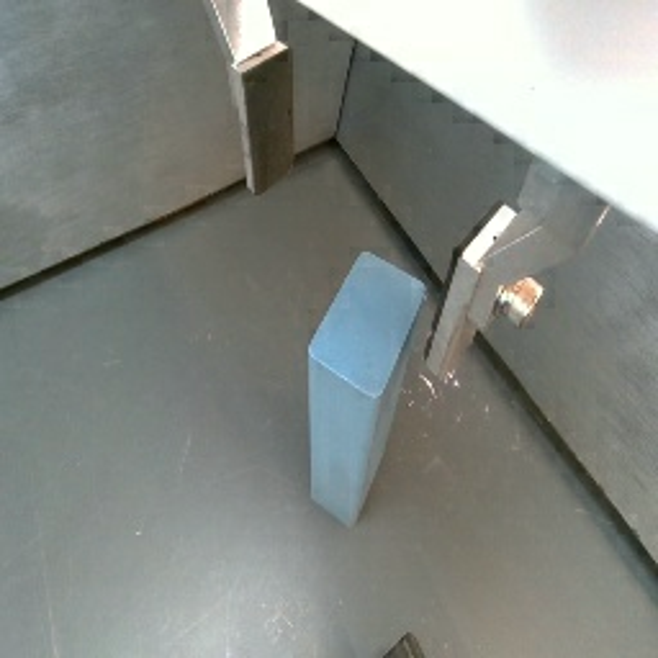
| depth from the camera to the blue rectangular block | 128 millimeters. |
